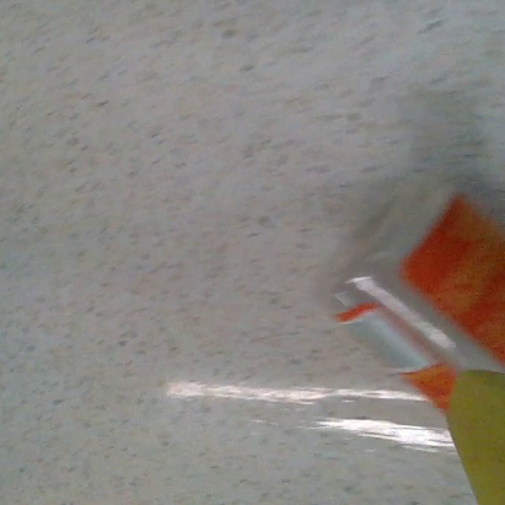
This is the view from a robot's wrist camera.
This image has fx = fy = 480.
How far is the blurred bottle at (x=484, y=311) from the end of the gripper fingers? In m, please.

0.089

